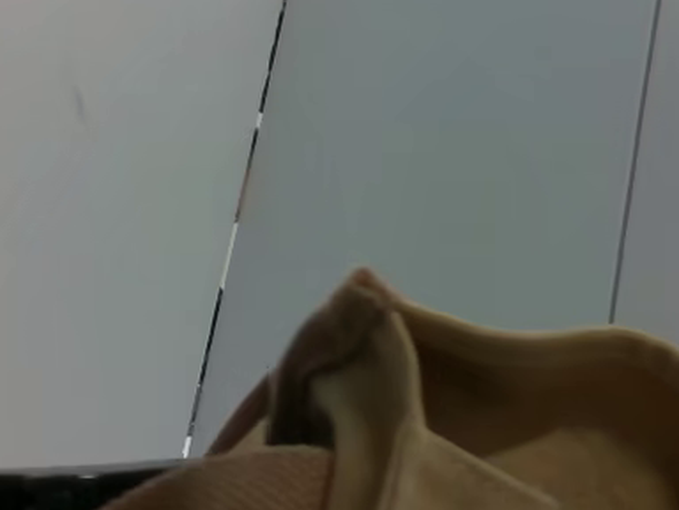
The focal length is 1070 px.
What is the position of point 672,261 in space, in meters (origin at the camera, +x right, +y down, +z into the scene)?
(0.193, 0.004, 0.613)

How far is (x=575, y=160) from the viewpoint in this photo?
0.678 m

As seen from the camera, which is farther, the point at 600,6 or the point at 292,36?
the point at 292,36

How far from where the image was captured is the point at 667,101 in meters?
0.643

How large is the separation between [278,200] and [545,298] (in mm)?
289

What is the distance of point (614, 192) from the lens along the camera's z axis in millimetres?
651

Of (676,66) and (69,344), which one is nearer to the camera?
(676,66)

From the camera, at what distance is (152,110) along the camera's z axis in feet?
2.835

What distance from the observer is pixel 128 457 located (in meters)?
0.831

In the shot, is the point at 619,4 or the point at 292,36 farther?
the point at 292,36

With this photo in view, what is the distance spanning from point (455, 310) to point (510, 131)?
128mm

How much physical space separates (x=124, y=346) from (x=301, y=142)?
0.215m

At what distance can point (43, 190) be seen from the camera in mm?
798

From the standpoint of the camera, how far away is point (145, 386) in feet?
2.777

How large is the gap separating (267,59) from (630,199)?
1.338 ft

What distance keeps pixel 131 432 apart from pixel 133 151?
218 millimetres

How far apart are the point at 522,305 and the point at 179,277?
1.028ft

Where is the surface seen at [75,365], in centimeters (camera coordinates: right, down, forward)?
(-19.5, 8.2, 80.9)

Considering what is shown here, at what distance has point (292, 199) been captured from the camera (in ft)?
2.850

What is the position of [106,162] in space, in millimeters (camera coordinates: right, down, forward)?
(-178, -72, 834)

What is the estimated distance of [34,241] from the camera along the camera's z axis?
0.792 metres
